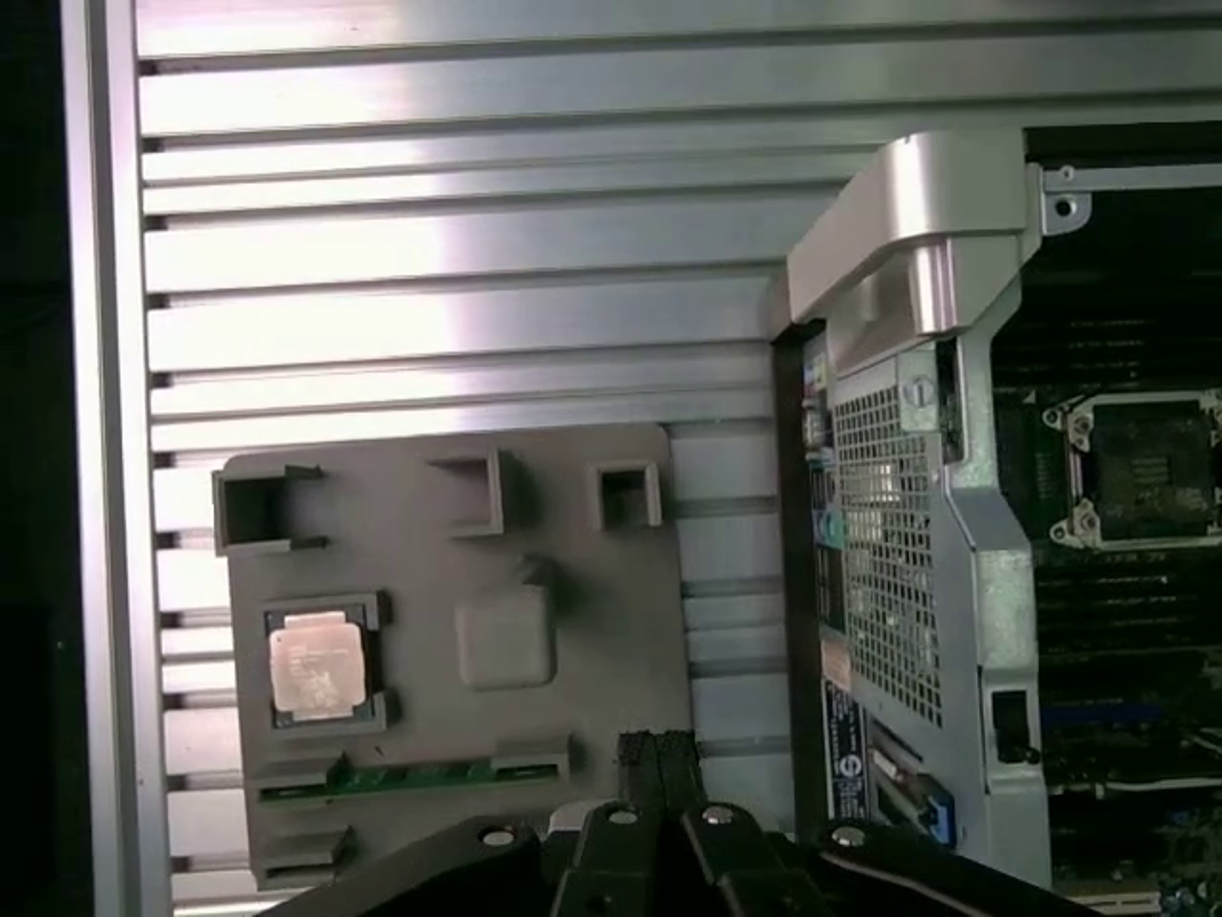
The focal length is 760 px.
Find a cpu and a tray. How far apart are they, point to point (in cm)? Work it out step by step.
Cpu: at (316, 667), depth ≈ 34.9 cm
Tray: at (594, 591), depth ≈ 37.0 cm
Offset across the image ≈ 13.3 cm
Depth offset = 37.0 - 34.9 = 2.1 cm
Straight-line distance = √(offset across the image² + depth offset²) = √(13.3² + 2.1²) = 13.5 cm
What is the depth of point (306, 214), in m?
0.378
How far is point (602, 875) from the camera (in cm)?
9.9
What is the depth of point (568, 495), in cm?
37.1
